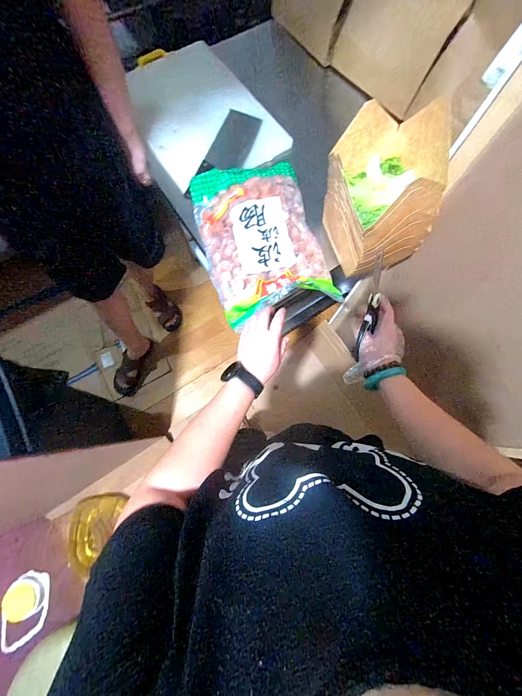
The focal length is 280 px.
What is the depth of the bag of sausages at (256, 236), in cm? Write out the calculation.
Opposite edges: (196, 174), (240, 329)
Physical span ≈ 35.0 cm
Apparent span = √((240 − 196)² + (329 − 174)²) = 161 px
Depth = focal length × physical span / apparent span = 280 × 35.0 / 161 = 60.9 cm
